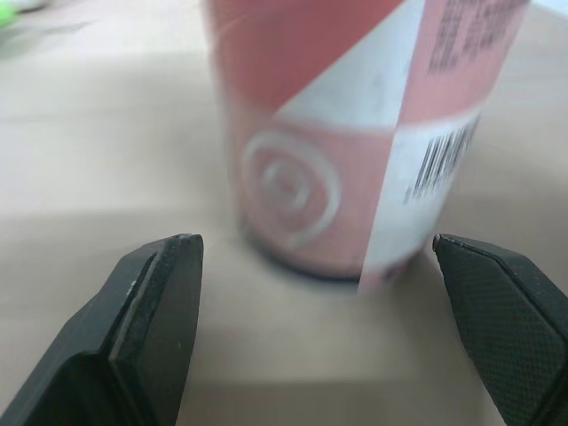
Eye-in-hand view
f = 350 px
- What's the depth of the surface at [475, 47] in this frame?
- approximately 6 centimetres
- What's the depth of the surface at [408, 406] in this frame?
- approximately 8 centimetres
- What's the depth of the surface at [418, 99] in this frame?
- approximately 6 centimetres
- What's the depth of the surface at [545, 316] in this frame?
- approximately 6 centimetres
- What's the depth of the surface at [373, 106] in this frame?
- approximately 6 centimetres
